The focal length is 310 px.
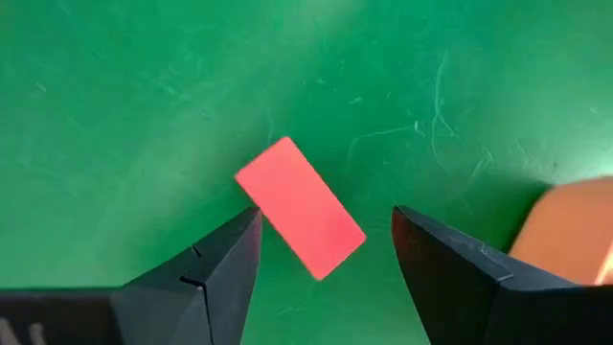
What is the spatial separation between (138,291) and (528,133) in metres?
0.216

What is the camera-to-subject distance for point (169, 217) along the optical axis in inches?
5.47

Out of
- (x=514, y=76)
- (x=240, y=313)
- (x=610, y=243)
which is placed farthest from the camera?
(x=514, y=76)

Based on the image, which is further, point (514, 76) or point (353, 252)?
point (514, 76)

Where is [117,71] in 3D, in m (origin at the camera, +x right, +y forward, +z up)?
(-0.083, 0.137, 0.044)

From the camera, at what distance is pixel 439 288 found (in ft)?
0.259

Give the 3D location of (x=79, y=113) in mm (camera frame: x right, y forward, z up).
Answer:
(-98, 133, 24)

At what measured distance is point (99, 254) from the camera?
13.2cm

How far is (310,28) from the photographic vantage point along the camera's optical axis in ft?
0.516

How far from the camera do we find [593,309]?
0.042 m

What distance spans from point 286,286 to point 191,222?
0.054m

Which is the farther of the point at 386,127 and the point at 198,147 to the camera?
the point at 386,127

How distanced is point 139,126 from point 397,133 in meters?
0.127

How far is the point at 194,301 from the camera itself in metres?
0.053

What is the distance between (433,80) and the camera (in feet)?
0.563

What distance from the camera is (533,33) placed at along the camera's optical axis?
7.44 inches

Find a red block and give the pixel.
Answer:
[299,208]

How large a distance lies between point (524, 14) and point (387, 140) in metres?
0.123
